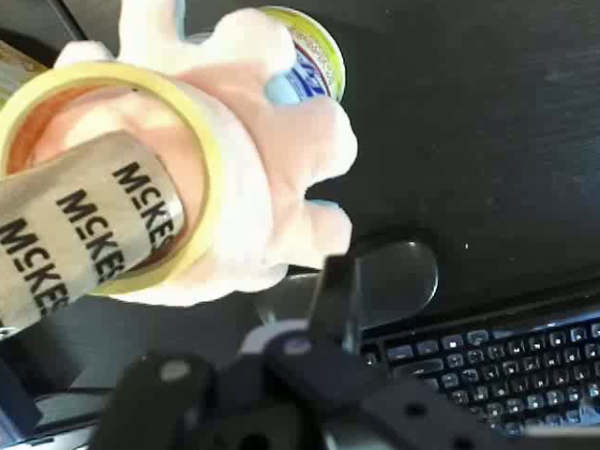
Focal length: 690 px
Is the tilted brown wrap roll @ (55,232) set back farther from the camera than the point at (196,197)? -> Nope
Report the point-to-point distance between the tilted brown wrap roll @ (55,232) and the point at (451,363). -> ~44.7 cm
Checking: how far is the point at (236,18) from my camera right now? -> ~34.7 cm
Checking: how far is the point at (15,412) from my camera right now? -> ~72.0 cm
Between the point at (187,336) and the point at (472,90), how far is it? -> ~36.0 cm
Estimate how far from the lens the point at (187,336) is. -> ~69.6 cm
